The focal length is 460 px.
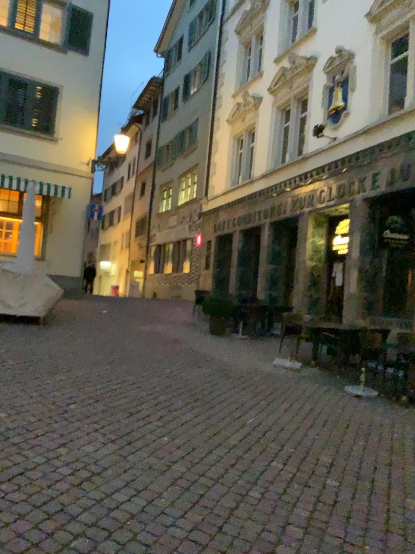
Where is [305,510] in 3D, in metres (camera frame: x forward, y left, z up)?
(2.83, -0.60, -1.47)

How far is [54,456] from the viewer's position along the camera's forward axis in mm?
3037

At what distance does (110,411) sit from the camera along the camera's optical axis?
161 inches

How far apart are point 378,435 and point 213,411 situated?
1601mm

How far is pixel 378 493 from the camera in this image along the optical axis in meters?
3.27

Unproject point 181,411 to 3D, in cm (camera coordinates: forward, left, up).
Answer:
(441, 24, -134)

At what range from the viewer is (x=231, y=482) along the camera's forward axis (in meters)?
3.07

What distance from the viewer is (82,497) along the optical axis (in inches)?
102

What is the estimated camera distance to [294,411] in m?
4.77

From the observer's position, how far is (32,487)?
2.61 meters

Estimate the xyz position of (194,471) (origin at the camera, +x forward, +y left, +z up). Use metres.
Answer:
(3.15, 0.08, -1.38)

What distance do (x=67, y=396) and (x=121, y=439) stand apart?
1017mm

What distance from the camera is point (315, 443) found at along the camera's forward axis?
157 inches

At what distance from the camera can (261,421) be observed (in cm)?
436
